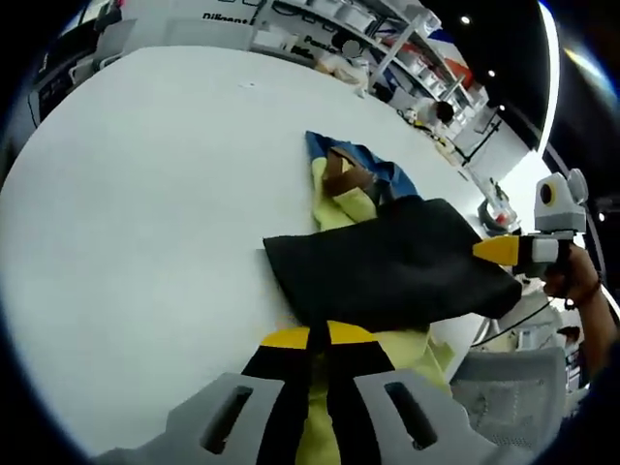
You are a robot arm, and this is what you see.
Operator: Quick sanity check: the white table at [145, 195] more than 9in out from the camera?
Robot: no
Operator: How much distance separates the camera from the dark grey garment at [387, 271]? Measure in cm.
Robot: ~13.7cm
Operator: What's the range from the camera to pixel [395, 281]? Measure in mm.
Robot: ~132mm
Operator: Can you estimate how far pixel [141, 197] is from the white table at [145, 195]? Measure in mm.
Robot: ~4mm
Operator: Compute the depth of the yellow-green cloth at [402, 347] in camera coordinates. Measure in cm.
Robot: ~12.1cm
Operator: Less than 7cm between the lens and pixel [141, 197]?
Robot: no
